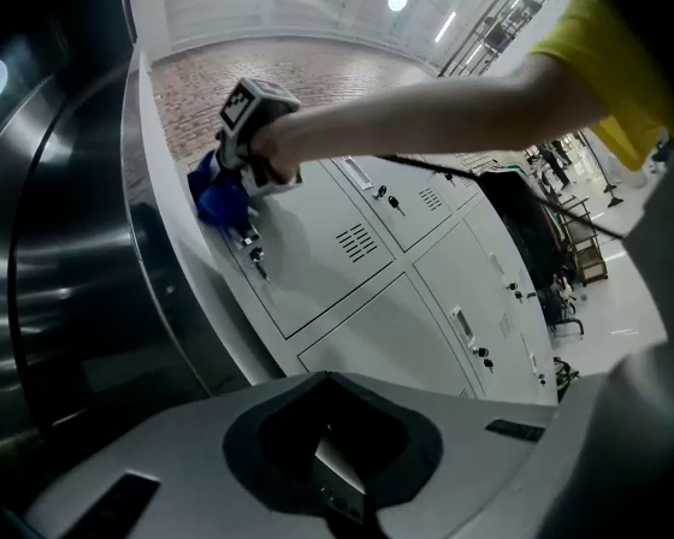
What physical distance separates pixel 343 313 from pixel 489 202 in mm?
753

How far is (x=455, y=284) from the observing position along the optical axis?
0.400 meters

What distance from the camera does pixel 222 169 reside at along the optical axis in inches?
9.49

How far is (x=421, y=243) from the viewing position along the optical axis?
40.1 centimetres

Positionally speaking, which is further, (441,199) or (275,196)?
(441,199)

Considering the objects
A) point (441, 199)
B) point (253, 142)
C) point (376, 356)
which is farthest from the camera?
point (441, 199)

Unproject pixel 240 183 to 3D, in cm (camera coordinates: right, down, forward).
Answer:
(-16.4, -15.0, 27.4)

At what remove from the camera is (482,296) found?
0.420 m

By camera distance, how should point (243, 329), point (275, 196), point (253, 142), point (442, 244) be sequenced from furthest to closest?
point (442, 244) > point (275, 196) > point (243, 329) > point (253, 142)

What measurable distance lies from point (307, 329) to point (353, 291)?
10.3 centimetres

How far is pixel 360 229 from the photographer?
0.362 metres

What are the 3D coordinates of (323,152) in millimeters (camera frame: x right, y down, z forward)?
(-15, -139, 194)

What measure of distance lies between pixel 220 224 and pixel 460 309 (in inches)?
21.04

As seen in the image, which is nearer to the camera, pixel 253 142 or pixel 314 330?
pixel 253 142

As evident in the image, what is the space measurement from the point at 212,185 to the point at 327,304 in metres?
0.289

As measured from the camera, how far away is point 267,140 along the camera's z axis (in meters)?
0.193

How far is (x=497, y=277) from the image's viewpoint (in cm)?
46.9

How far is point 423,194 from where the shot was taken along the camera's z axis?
1.507 ft

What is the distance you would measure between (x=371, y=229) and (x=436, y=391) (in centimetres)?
36.8

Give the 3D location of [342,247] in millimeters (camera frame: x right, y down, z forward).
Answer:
(10, -42, 338)

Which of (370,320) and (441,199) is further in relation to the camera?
(441,199)

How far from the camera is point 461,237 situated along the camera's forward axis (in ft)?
1.505

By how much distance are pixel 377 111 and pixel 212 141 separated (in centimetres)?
112.8
